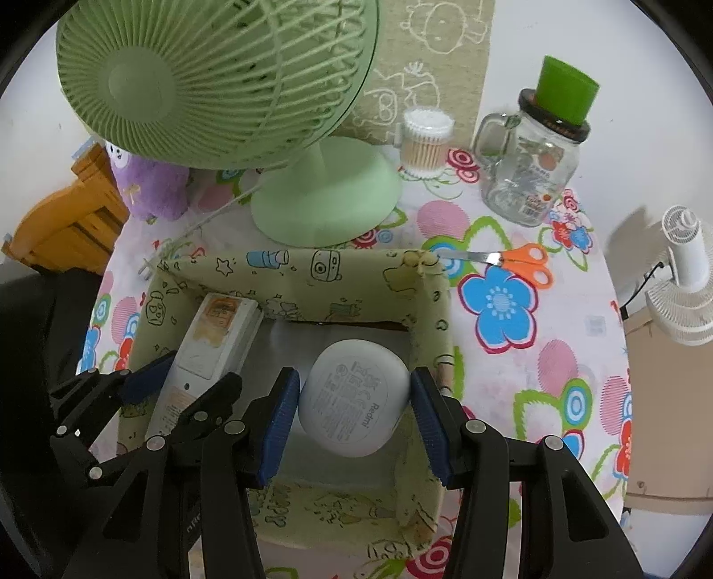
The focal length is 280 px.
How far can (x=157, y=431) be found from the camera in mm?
130

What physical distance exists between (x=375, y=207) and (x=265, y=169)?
0.509 feet

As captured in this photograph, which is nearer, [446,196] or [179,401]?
[179,401]

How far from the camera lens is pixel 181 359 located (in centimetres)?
15.2

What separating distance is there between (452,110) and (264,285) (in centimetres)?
31.6

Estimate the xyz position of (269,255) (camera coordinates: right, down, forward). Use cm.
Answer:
(-4.8, -2.8, 15.0)

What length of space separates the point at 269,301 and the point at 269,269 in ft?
0.122

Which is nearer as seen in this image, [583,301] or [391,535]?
[391,535]

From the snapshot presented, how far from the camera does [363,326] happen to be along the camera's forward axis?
22.2cm

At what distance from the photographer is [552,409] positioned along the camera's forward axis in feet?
0.609

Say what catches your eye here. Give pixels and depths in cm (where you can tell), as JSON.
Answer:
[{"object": "white rounded earbud case", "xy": [354, 403], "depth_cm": 10.7}, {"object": "green desk fan", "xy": [214, 80]}, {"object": "flowered tablecloth", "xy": [504, 312], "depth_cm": 22.5}, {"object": "glass jar mug", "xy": [530, 174]}, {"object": "box", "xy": [294, 267], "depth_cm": 15.1}]

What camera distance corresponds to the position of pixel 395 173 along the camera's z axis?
286 mm

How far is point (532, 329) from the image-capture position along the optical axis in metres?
0.216

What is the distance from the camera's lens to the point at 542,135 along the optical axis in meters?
0.157

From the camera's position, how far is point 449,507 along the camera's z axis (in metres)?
0.167

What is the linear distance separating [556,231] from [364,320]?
0.259 meters

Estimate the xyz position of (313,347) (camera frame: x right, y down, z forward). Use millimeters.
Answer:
(-33, 35, 221)

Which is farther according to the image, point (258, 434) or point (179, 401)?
point (179, 401)
